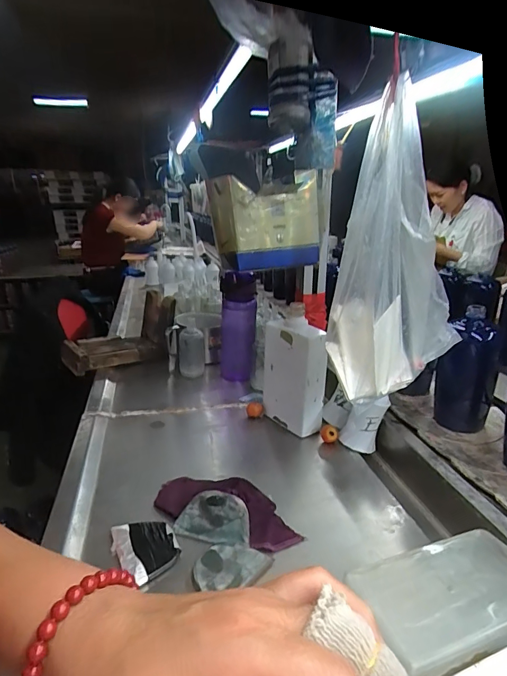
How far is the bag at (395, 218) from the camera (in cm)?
47.7
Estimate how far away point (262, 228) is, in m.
0.587
